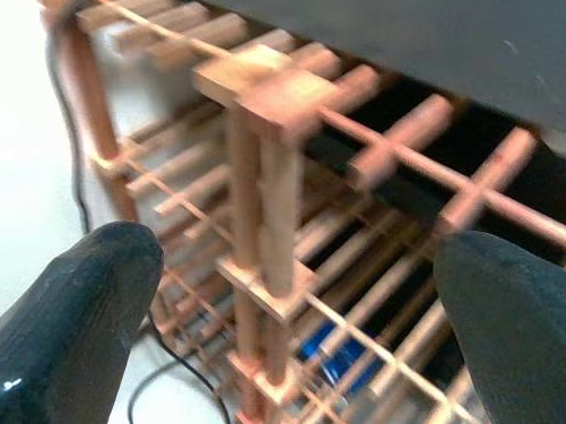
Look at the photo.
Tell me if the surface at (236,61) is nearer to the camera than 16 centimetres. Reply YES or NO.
NO
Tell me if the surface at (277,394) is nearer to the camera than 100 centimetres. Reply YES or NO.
YES
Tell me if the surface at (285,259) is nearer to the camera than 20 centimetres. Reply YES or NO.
NO
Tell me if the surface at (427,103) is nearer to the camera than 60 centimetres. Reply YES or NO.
YES
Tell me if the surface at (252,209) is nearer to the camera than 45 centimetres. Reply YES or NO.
YES
